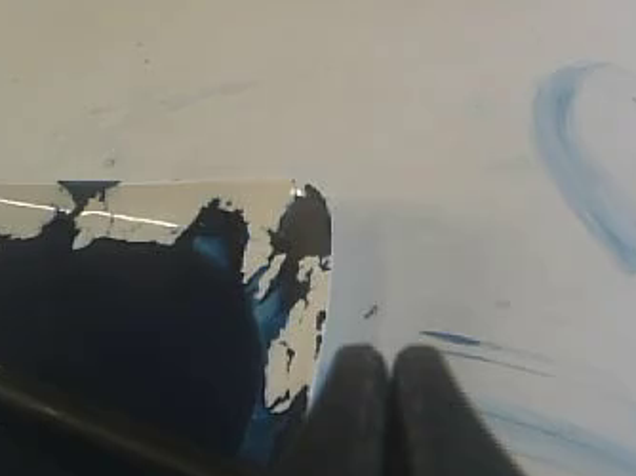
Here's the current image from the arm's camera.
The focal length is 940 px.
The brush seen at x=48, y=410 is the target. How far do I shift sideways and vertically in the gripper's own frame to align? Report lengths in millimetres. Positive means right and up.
[-106, -110]
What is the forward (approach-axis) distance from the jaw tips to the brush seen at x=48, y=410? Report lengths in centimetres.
16.5
